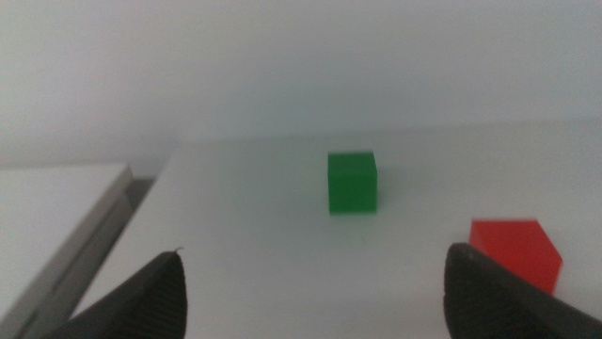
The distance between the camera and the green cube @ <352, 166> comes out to 454 millimetres.
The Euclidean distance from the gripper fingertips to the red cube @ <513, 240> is 268 millimetres.
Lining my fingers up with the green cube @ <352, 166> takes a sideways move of 51 millimetres to the right.
